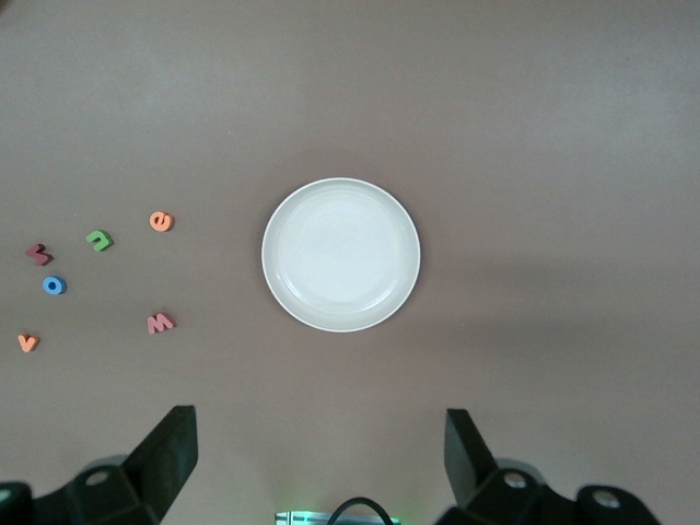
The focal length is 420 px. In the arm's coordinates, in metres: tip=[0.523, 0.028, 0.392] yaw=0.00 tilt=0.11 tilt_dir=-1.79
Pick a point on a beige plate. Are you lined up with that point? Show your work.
Beige plate: pixel (340, 254)
Spot straight below the gripper: (348, 243)
Gap right in the picture ~ -0.011 m
Gap up in the picture ~ -0.014 m
Picture right, in the arm's axes = (cos(yaw), sin(yaw)) = (cos(0.00), sin(0.00)) = (1.000, 0.000)
Picture up, in the arm's axes = (-sin(yaw), cos(yaw)) = (0.000, 1.000)
Move = gap right * picture right + gap up * picture up = -0.011 * (1.000, 0.000) + (-0.014) * (0.000, 1.000) = (-0.011, -0.014) m
Target = tip + move = (0.523, 0.028) + (-0.011, -0.014) = (0.512, 0.014) m
Distance to move = sqrt((-0.011)**2 + (-0.014)**2) = 0.018 m
Lined up (within 0.02 m)? 0.018 < 0.02, so yes
